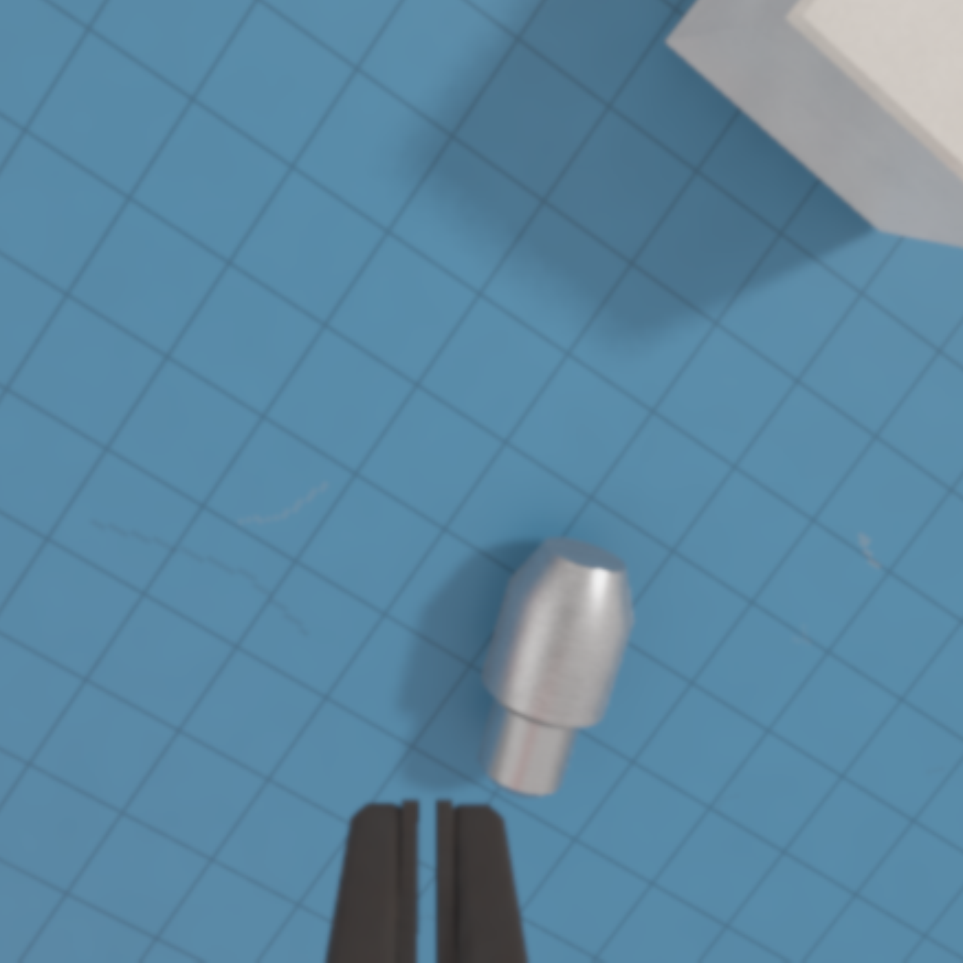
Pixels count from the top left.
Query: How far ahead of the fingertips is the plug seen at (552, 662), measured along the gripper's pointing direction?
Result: I'd say 2.8 inches.
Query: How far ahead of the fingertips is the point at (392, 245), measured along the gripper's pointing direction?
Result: I'd say 3.6 inches.
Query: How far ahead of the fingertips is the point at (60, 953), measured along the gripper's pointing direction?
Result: I'd say 2.9 inches.
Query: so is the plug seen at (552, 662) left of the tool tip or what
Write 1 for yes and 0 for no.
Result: 0
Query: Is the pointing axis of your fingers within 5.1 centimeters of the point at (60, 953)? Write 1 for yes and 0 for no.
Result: 0
